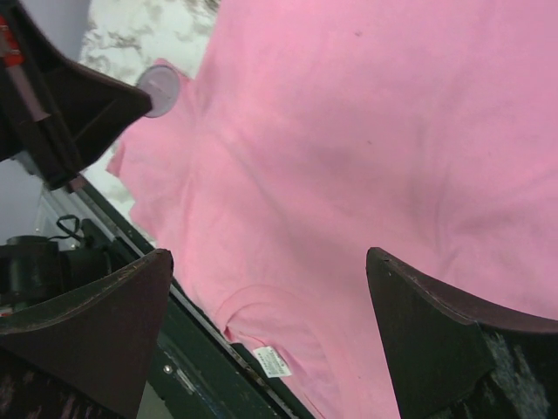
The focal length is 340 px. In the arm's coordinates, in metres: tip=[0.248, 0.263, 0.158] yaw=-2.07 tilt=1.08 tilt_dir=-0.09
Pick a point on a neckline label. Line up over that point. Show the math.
Neckline label: at (273, 360)
Spot straight below the gripper: (382, 246)
Error right in the image ≈ -0.107 m
Error up in the image ≈ -0.106 m
Image right, in the arm's axes = (cos(yaw), sin(yaw)) = (cos(-2.07), sin(-2.07)) = (-0.479, -0.878)
Image up, in the arm's axes = (-sin(yaw), cos(yaw)) = (0.878, -0.479)
Move = error right × image right + error up × image up = -0.107 × (-0.479, -0.878) + (-0.106) × (0.878, -0.479) = (-0.042, 0.145) m
New position = tip + move = (0.248, 0.263) + (-0.042, 0.145) = (0.206, 0.408) m
Length of the move = √((-0.042)² + 0.145²) = 0.151 m
Lined up already (within 0.02 m)? 0.151 ≥ 0.02, so no
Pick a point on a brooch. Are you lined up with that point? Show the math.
Brooch: at (159, 89)
Spot straight below the gripper: (382, 246)
Error right in the image ≈ -0.135 m
Error up in the image ≈ 0.125 m
Image right, in the arm's axes = (cos(yaw), sin(yaw)) = (cos(-2.07), sin(-2.07)) = (-0.479, -0.878)
Image up, in the arm's axes = (-sin(yaw), cos(yaw)) = (0.878, -0.479)
Move = error right × image right + error up × image up = -0.135 × (-0.479, -0.878) + 0.125 × (0.878, -0.479) = (0.174, 0.059) m
New position = tip + move = (0.248, 0.263) + (0.174, 0.059) = (0.422, 0.322) m
Length of the move = √(0.174² + 0.059²) = 0.184 m
Lined up (within 0.02 m)? 0.184 ≥ 0.02, so no
